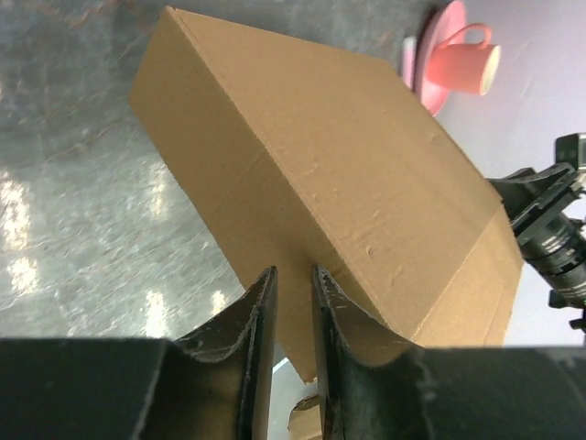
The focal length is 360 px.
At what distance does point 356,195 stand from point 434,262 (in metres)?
0.057

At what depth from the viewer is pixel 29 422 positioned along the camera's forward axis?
2.9 centimetres

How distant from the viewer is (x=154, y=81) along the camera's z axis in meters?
0.185

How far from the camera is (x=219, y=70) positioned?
0.166 m

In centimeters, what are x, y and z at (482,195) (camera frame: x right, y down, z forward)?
(16.1, -2.2, 31.2)

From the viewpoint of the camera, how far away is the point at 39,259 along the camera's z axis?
0.731 feet

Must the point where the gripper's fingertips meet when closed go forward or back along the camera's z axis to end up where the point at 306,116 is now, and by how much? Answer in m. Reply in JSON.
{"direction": "forward", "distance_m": 0.043}

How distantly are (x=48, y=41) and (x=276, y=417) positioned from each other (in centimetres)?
63.8

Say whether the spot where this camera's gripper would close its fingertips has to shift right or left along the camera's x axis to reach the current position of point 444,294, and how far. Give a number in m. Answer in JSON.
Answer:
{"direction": "right", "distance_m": 0.076}

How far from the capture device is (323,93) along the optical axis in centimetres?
22.4

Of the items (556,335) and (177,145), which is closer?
(177,145)

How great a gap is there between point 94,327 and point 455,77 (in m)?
0.645

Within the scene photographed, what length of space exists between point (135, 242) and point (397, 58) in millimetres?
475

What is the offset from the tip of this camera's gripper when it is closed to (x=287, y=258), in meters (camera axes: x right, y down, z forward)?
(-0.003, -0.002, 0.010)

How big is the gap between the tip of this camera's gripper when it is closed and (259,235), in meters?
0.025

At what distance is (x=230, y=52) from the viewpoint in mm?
181

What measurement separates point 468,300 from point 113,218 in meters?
0.238

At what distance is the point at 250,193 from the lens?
16.3cm

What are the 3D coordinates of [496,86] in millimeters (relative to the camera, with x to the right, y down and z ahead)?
(384, -260, 688)

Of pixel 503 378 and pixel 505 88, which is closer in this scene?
pixel 503 378

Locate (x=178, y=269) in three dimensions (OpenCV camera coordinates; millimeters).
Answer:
(-108, 43, 323)

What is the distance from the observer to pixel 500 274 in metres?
0.259

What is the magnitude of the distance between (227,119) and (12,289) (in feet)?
0.573

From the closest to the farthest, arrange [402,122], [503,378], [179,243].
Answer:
[503,378]
[402,122]
[179,243]

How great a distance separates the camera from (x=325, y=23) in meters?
0.377

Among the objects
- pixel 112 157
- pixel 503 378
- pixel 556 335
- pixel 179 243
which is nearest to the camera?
pixel 503 378

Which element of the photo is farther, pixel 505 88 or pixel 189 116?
pixel 505 88
